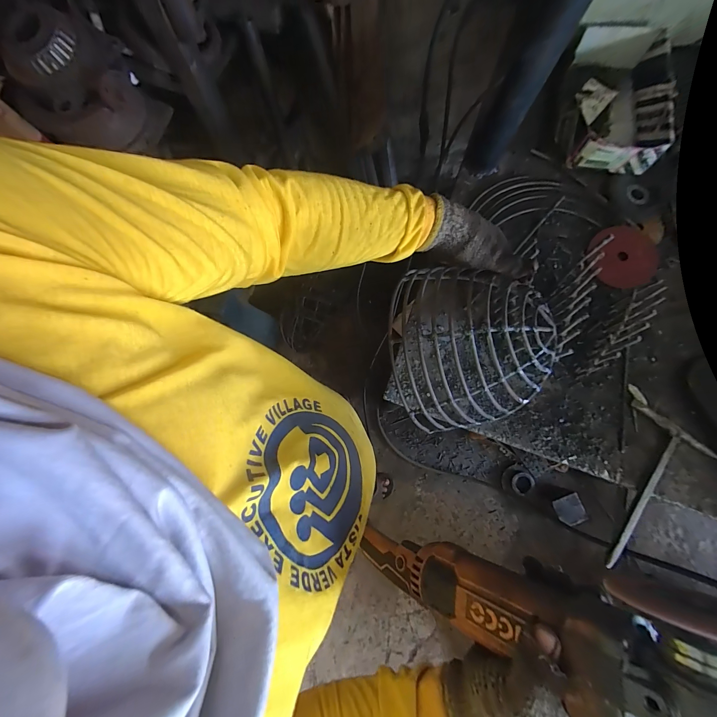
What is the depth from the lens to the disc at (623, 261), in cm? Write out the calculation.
Edge pixels: (589, 250), (658, 250)
True size across the view ≈ 11.0 cm
Size in pixels = 658 − 589 = 69 px
Focal length ≈ 320 px
Depth = focal length × true size / size in pixels = 320 × 11.0 / 69 = 51.0 cm
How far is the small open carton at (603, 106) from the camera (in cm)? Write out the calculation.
Edge pixels: (617, 25), (617, 174)
True size across the view ≈ 24.5 cm
Size in pixels = 174 − 25 = 149 px
Depth = focal length × true size / size in pixels = 320 × 24.5 / 149 = 52.6 cm
